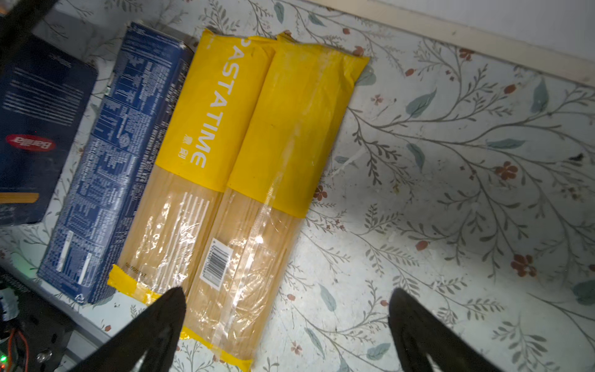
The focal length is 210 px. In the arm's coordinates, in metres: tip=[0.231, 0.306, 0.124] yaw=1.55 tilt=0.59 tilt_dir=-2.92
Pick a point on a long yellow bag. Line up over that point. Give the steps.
Long yellow bag: at (160, 257)
Where the gripper would land: (308, 251)
Error right in the picture ≈ -0.143 m
Error up in the picture ≈ -0.007 m
Picture right, in the arm's axes = (cos(yaw), sin(yaw)) = (cos(1.55), sin(1.55)) = (0.021, 1.000)
Picture up, in the arm's axes = (-sin(yaw), cos(yaw)) = (-1.000, 0.021)
Move = error right · picture right + error up · picture up = -0.143 · (0.021, 1.000) + (-0.007) · (-1.000, 0.021) = (0.004, -0.143) m
New position = tip + move = (0.231, 0.306) + (0.004, -0.143) = (0.235, 0.163) m
Length of the move = √(0.004² + (-0.143)²) = 0.143 m
Lined up to begin with (within 0.02 m)? 0.143 ≥ 0.02, so no
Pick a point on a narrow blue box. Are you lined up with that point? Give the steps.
Narrow blue box: at (153, 59)
Where the gripper would land: (308, 251)
Error right in the picture ≈ -0.148 m
Error up in the picture ≈ 0.174 m
Picture right, in the arm's axes = (cos(yaw), sin(yaw)) = (cos(1.55), sin(1.55)) = (0.021, 1.000)
Picture up, in the arm's axes = (-sin(yaw), cos(yaw)) = (-1.000, 0.021)
Move = error right · picture right + error up · picture up = -0.148 · (0.021, 1.000) + 0.174 · (-1.000, 0.021) = (-0.177, -0.144) m
New position = tip + move = (0.231, 0.306) + (-0.177, -0.144) = (0.054, 0.162) m
Length of the move = √((-0.177)² + (-0.144)²) = 0.228 m
Lined up (within 0.02 m)? 0.228 ≥ 0.02, so no
